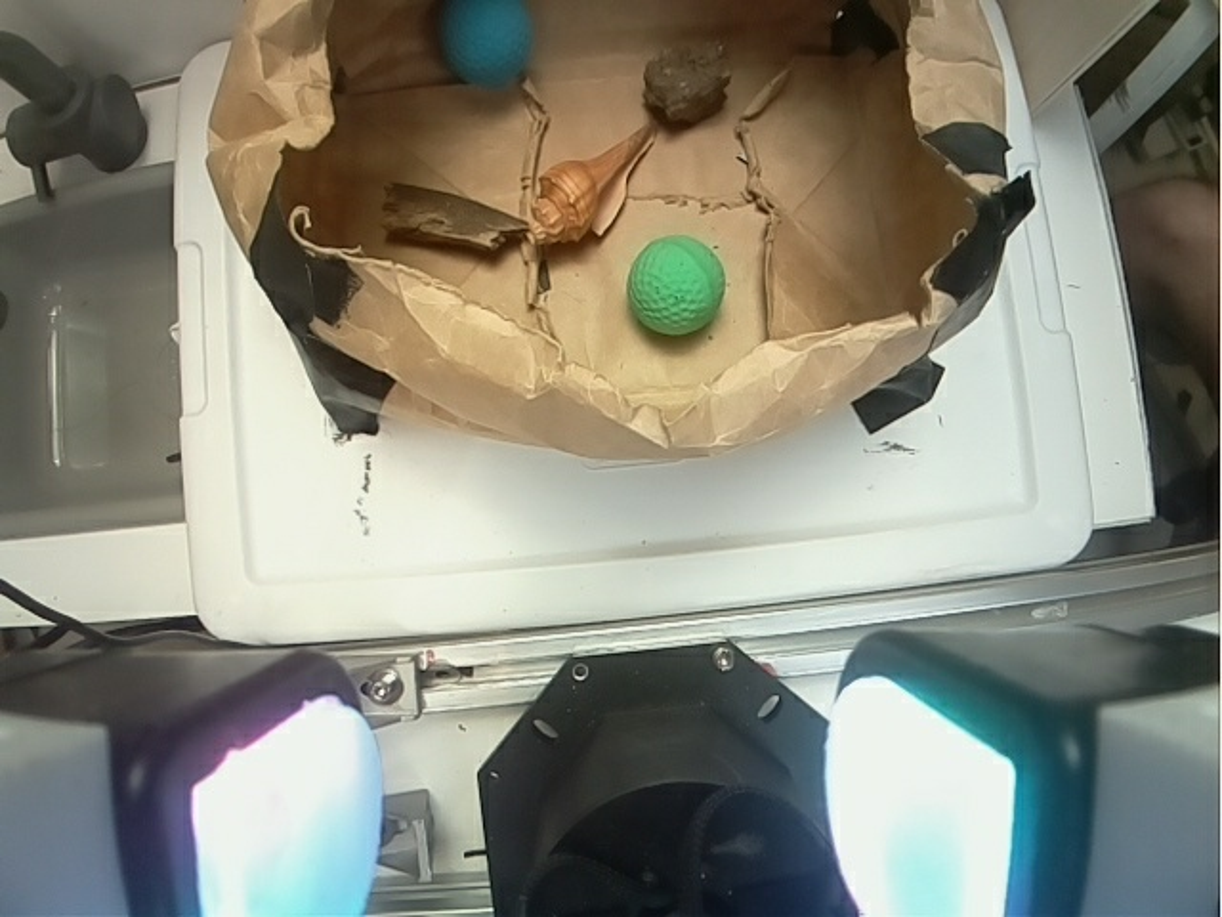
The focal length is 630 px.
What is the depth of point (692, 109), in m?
0.278
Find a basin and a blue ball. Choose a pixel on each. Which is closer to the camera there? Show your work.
Basin: at (77, 363), depth ≈ 31.9 cm
Blue ball: at (484, 41), depth ≈ 25.5 cm
Compare the depths: 25.5 < 31.9
Answer: blue ball
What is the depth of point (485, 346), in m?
0.160
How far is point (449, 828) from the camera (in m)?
0.274
